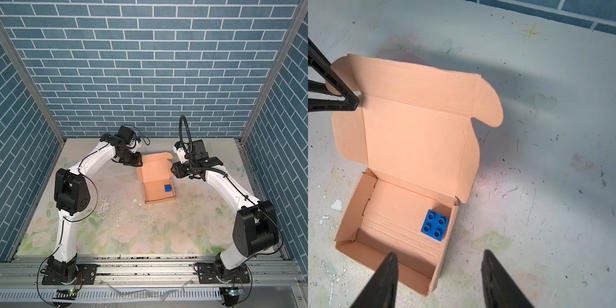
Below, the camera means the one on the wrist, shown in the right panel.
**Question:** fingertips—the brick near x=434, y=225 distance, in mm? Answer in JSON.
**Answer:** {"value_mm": 156}

